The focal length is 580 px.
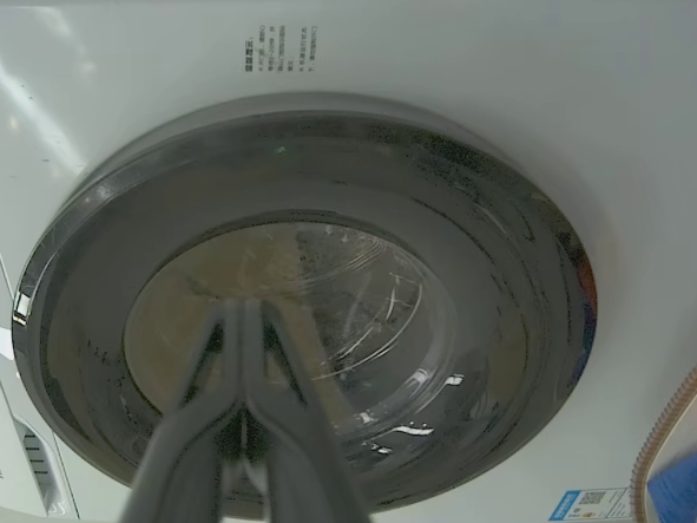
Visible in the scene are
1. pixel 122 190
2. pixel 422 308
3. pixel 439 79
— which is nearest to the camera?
pixel 122 190

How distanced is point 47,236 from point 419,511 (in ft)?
1.798

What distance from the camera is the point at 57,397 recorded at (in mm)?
477

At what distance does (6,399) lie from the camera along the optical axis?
1.733 feet

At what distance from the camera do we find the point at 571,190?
476mm

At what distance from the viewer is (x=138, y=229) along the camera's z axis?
0.397m

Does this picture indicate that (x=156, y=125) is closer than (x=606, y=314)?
Yes

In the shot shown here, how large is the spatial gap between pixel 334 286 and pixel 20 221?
10.76 inches

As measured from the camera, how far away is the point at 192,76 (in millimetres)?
376

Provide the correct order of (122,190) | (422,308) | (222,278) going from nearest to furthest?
(122,190) → (222,278) → (422,308)

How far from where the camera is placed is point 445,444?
1.962ft

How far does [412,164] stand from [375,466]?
35.6 cm

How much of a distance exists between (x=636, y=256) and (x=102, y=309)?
1.436 ft

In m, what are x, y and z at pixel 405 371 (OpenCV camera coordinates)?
(0.054, 0.110, 0.604)

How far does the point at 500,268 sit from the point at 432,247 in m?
0.052

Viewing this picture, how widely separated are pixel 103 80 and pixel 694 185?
1.445 feet

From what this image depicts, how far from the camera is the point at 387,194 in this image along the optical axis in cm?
41.0

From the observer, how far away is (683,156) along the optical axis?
1.559 ft

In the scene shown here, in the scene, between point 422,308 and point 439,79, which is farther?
point 422,308

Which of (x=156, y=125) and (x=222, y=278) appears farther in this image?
(x=222, y=278)

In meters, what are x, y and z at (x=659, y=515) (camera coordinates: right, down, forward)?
(0.273, 0.226, 0.562)

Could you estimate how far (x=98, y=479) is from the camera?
609 millimetres

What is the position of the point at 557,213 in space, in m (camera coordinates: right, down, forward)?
(0.137, -0.032, 0.429)
